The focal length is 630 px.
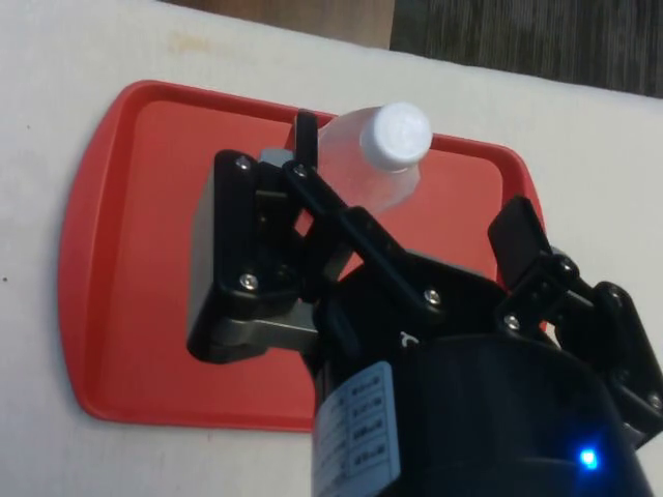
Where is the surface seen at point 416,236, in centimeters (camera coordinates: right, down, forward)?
(7.4, -2.0, 55.0)

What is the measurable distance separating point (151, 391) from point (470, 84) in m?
0.38

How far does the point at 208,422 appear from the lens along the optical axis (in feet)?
1.58

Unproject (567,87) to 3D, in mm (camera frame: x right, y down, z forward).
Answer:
(225, -165, 608)

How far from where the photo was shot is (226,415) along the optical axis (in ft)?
1.61

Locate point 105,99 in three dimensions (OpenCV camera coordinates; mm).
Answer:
(-178, -125, 496)

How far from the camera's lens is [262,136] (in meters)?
0.52

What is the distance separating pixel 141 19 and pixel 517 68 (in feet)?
3.73

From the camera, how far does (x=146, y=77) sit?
50.7 centimetres

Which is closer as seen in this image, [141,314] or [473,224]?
[141,314]

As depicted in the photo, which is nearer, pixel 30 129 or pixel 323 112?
pixel 30 129

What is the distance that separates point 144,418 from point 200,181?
0.615 ft

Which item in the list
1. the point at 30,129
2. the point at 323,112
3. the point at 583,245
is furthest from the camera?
the point at 583,245

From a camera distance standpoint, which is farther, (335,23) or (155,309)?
(335,23)

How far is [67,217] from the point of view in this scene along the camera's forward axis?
46.0cm

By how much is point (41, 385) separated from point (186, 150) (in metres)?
0.21

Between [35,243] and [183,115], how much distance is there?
15.0 centimetres

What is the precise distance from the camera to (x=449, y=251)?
21.88 inches

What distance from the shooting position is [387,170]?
0.32 m

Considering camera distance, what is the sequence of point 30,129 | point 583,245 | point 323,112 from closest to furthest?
1. point 30,129
2. point 323,112
3. point 583,245

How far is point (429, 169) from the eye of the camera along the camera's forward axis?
0.56 m

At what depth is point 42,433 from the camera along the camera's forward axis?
1.506 ft

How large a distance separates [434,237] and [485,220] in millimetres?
52
